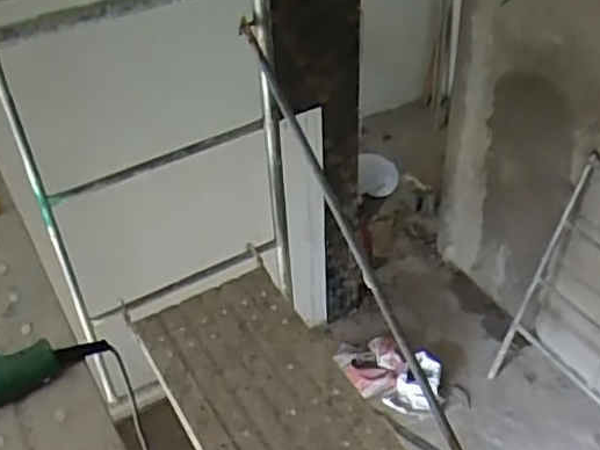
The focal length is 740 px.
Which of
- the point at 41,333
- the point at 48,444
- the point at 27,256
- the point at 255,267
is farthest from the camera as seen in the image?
the point at 255,267

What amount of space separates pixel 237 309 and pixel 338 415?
378 millimetres

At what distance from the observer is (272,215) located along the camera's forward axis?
74.43 inches

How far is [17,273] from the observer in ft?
2.994

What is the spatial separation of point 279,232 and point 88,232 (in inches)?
19.47

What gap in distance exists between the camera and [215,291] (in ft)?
6.256

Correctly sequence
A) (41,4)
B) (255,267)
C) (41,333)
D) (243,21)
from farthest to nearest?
(255,267)
(41,4)
(243,21)
(41,333)

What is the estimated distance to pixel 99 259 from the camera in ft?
5.957

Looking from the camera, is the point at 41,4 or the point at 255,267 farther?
the point at 255,267

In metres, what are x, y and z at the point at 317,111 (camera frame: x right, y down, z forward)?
(0.068, -0.441, 2.916)

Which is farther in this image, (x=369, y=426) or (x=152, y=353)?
(x=152, y=353)

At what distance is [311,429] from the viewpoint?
1.644m

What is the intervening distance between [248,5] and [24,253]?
83.3 cm

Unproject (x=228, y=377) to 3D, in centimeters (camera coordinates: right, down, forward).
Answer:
(-16.9, 35.8, 173.2)

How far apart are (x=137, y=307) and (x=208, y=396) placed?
32.2 centimetres

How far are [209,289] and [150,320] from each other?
17.3cm

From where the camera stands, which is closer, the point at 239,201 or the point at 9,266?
the point at 9,266

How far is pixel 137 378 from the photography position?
6.533 feet

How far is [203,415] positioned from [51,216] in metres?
0.557

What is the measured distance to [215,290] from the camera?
1911 millimetres

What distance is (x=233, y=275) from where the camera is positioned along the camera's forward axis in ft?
6.359

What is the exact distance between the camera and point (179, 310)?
186.0 centimetres

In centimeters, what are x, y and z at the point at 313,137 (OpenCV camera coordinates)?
(5.6, -34.9, 297.6)
